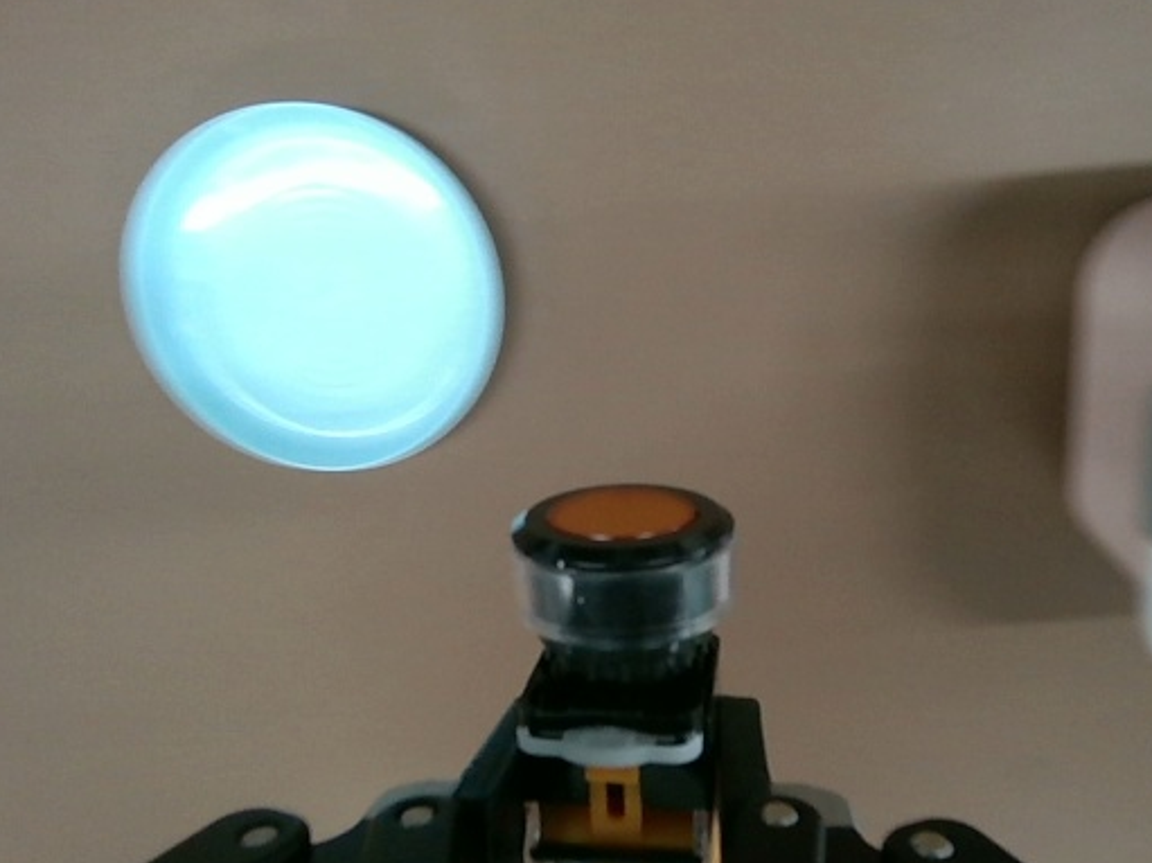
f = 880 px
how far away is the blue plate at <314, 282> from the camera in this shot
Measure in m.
roughly 0.449 m
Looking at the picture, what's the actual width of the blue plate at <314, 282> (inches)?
roughly 7.5 in
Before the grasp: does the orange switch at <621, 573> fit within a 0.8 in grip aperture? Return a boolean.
false
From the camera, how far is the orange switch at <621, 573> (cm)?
roughly 12.3 cm
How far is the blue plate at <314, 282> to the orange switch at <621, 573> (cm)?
roughly 38.7 cm
